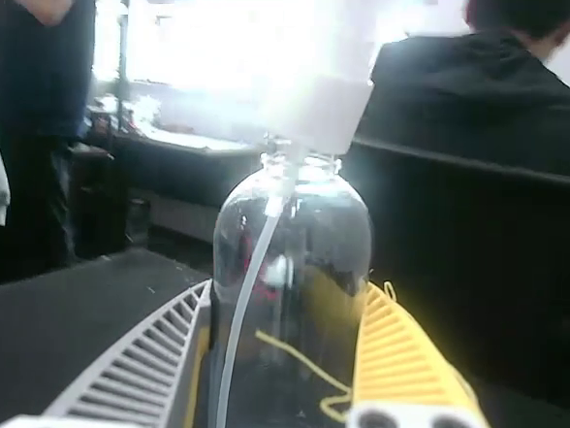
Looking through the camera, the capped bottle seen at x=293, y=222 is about 0.101 metres away.
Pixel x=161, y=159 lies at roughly 2.155 metres from the camera.
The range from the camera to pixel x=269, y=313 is 0.105 metres.
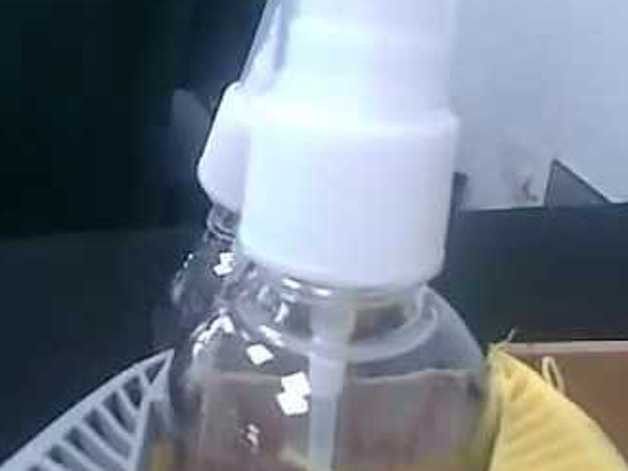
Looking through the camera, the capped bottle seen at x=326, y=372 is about 0.098 metres away.
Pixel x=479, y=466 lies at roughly 0.105 metres from the camera.
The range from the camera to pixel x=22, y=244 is 0.380 metres.
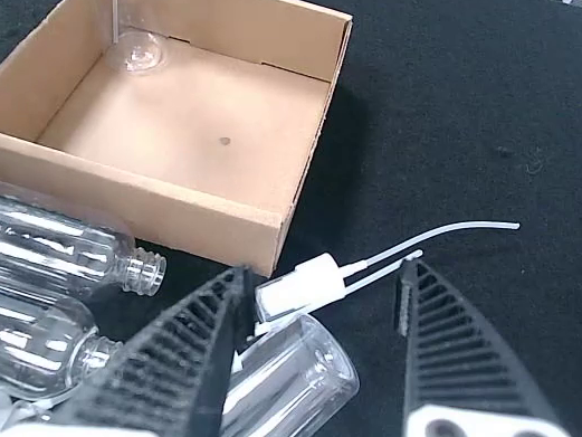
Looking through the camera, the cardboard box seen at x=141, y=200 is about 0.218 metres away.
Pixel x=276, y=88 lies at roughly 0.309 metres from the camera.
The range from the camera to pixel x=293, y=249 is 0.259 metres.
